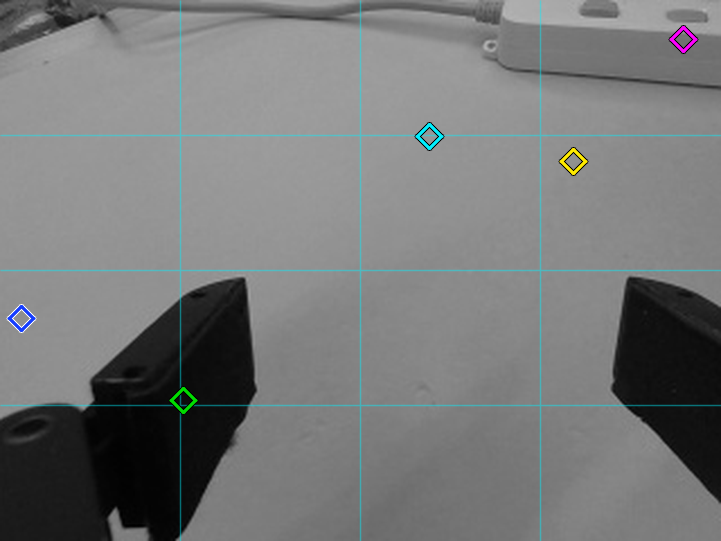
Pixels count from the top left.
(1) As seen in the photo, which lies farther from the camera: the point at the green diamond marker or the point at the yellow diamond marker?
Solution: The point at the yellow diamond marker
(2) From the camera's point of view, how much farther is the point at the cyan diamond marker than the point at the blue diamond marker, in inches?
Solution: 1.4 inches
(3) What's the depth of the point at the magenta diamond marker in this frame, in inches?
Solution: 9.0 inches
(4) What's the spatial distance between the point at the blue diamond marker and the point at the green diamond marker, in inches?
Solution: 7.2 inches
